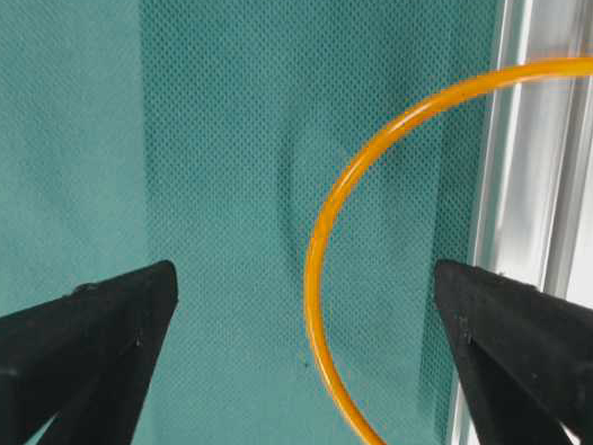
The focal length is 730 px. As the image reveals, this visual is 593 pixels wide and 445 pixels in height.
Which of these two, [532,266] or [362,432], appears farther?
[362,432]

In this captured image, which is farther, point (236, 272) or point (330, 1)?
point (236, 272)

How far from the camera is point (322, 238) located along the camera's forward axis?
0.603 ft

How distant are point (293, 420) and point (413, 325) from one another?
5.0 centimetres

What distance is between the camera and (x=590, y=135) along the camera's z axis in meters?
0.168

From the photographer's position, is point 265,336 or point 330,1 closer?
point 330,1

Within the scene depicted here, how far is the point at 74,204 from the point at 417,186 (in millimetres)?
97

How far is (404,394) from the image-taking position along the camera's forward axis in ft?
0.727

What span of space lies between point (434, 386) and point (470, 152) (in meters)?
0.073

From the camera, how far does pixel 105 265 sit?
0.703 feet

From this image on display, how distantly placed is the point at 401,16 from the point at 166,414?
5.43 inches

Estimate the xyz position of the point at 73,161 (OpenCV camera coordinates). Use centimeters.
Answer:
(-6.2, -1.7, 20.5)

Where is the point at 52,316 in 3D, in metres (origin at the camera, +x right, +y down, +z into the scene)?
(-0.035, 0.013, 0.104)

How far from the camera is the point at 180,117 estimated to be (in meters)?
0.200

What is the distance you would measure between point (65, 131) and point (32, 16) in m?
0.031

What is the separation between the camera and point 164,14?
0.632ft

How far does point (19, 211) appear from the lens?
0.210 metres

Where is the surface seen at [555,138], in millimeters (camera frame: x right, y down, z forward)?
(60, -20, 169)

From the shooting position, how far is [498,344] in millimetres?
115

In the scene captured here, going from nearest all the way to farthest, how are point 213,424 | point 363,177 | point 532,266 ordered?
point 532,266 → point 363,177 → point 213,424

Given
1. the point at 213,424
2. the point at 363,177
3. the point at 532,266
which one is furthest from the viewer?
the point at 213,424

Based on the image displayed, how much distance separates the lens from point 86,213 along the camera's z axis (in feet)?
0.688

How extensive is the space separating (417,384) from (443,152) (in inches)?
2.82
